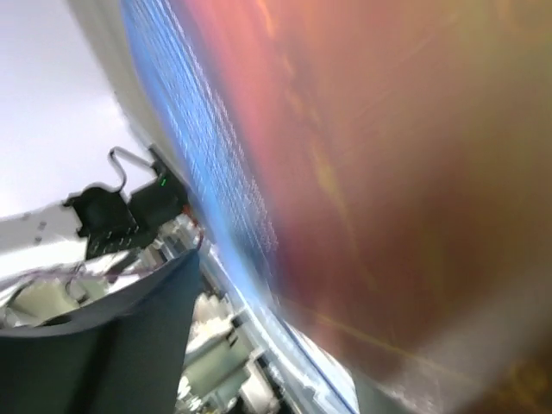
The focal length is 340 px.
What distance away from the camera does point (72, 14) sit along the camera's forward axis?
56.4cm

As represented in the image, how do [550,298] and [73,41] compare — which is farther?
[73,41]

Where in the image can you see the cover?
(388,172)

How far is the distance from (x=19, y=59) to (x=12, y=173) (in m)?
0.222

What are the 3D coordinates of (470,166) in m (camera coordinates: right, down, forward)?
(0.040, -0.009, 0.069)

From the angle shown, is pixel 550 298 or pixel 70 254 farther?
pixel 70 254

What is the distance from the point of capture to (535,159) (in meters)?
0.057

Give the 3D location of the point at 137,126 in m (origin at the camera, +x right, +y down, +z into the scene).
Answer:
(-0.249, -0.150, 0.604)

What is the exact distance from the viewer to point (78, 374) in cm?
5.5

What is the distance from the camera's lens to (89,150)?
0.713 metres

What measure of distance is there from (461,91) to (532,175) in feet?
0.064

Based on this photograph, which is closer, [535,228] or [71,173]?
[535,228]

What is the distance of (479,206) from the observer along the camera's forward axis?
0.071 m

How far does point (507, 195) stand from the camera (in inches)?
2.54

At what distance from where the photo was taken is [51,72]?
59.5 centimetres

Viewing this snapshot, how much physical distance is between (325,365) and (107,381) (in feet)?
0.842

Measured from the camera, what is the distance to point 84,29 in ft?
1.868

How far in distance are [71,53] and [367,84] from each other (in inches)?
27.21
